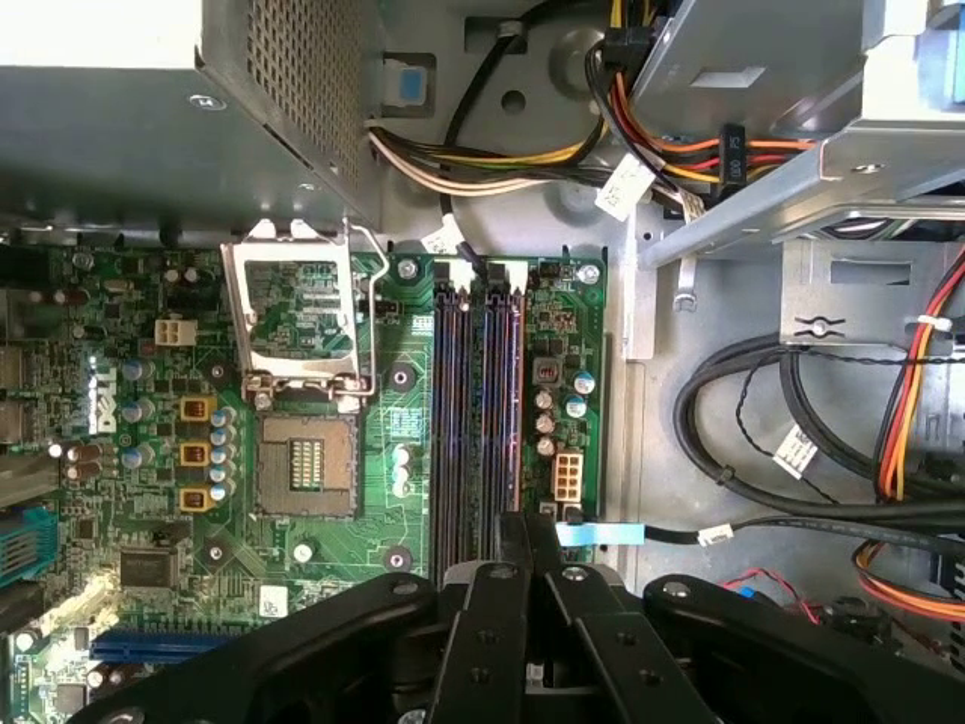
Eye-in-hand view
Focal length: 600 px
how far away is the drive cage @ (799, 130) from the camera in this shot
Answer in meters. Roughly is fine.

I'd estimate 0.21m.

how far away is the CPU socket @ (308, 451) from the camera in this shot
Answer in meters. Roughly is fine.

I'd estimate 0.24m.

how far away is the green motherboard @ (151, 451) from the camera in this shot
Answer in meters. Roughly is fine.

I'd estimate 0.24m.

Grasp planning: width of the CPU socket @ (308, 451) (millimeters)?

Close to 41mm.

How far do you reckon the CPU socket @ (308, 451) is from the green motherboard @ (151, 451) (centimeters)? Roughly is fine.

It comes to 6cm.

